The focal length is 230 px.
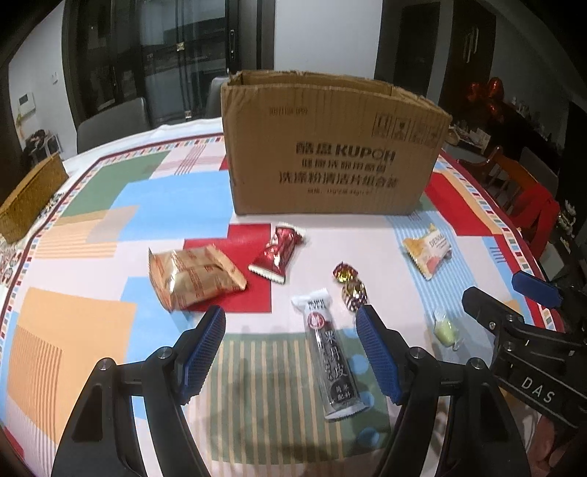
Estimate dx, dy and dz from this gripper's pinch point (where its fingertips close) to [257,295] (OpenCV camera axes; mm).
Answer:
(-29, 6, 63)

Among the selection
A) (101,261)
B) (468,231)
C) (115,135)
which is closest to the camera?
(101,261)

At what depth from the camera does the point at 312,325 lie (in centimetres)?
16.1

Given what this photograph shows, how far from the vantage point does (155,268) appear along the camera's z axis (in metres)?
0.17

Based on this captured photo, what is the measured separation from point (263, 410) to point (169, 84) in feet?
5.53

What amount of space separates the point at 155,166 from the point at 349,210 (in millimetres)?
364

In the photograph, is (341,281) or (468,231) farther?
(468,231)

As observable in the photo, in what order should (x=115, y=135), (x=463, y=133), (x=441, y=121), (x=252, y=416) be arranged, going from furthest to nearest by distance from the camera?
(x=463, y=133)
(x=115, y=135)
(x=441, y=121)
(x=252, y=416)

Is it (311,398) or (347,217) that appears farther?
(347,217)

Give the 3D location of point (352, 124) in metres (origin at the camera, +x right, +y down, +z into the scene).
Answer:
(0.055, -0.112, 0.175)

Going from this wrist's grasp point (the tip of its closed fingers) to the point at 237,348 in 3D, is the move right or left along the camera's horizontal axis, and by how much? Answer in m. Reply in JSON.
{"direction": "left", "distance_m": 0.041}

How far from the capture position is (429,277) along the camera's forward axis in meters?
0.21

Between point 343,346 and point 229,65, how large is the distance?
149.1 centimetres

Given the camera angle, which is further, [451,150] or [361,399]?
[451,150]

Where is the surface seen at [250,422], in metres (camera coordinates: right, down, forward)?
(-0.029, 0.123, 0.124)

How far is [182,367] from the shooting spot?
0.222 ft

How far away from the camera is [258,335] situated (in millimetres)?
170

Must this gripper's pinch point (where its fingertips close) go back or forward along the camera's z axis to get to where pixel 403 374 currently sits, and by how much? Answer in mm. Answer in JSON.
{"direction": "back", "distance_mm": 65}

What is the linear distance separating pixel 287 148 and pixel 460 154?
240.5 cm

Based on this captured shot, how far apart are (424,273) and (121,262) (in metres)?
0.34

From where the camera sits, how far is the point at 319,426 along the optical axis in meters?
0.12

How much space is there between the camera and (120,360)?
13.9 centimetres

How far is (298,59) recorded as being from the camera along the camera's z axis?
3.024 feet

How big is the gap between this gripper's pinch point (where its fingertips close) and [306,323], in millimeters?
44

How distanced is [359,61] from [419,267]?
133.2 cm

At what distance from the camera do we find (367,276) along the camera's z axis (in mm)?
209

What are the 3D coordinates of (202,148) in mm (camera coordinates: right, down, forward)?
(-178, -203, 398)
